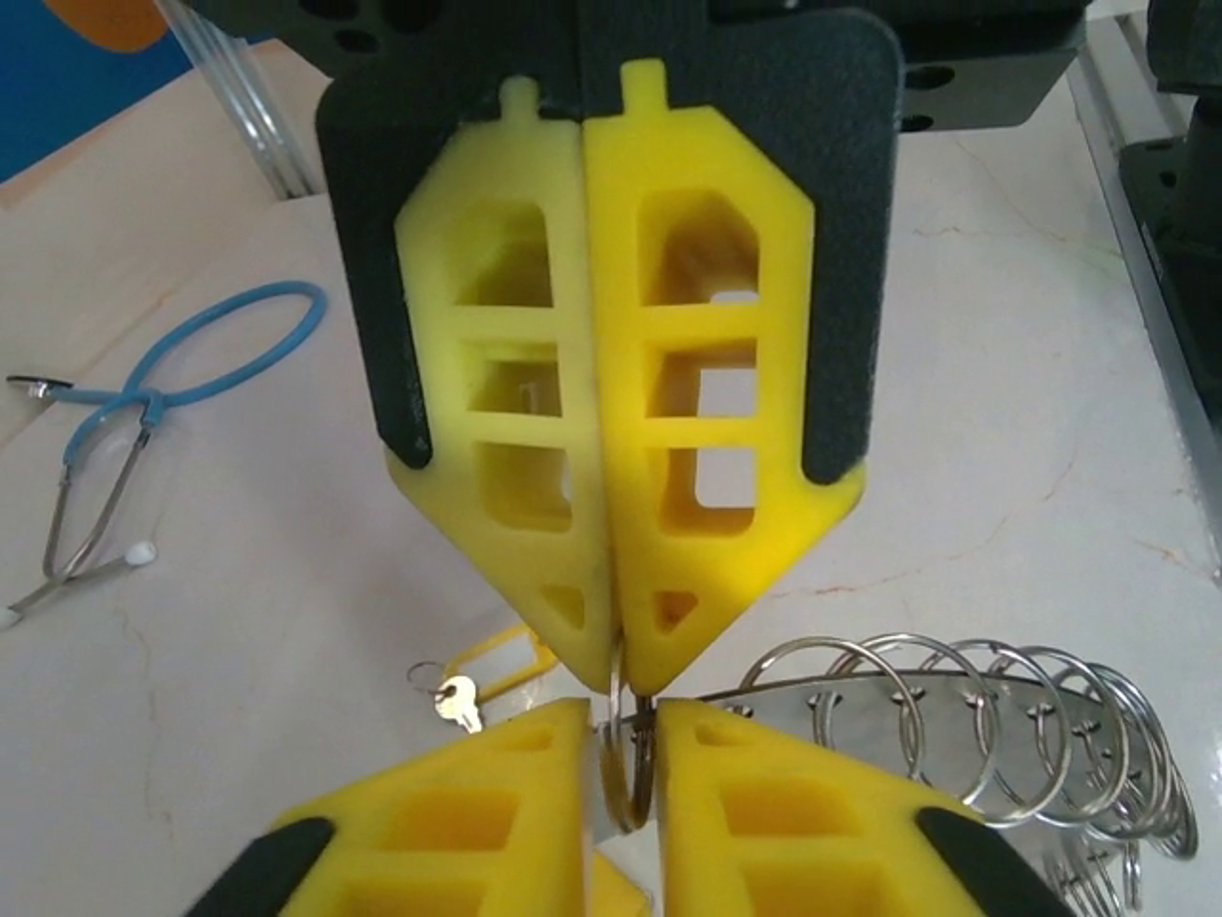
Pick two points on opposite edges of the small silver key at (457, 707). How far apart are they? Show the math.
Physical span ≈ 1.9 cm
Opposite edges: (452, 677), (461, 726)
Span in pixels = √((461 − 452)² + (726 − 677)²) = 50 px
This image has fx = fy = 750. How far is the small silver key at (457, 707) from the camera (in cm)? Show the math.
Depth = focal length × physical span ÷ span in pixels = 750 × 1.9 ÷ 50 = 28.5 cm
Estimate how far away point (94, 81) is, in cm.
63.8
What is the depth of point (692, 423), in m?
0.07
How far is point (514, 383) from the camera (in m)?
0.08
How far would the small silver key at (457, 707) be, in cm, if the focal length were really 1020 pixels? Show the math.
Depth = focal length × physical span ÷ span in pixels = 1020 × 1.9 ÷ 50 = 38.8 cm
